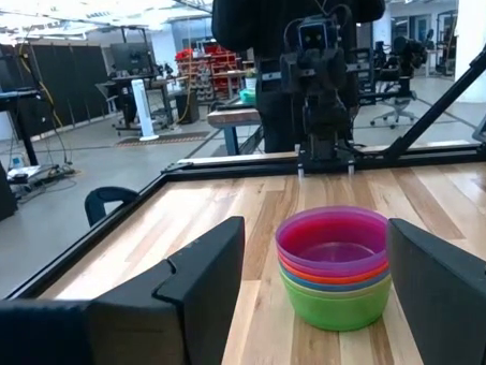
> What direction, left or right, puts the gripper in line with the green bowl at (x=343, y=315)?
Right
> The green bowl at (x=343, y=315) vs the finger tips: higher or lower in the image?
Lower
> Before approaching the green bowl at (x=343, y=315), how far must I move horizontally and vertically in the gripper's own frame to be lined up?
Right 0.039 m, down 0.173 m
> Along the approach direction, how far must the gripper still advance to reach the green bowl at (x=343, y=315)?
0.158 m
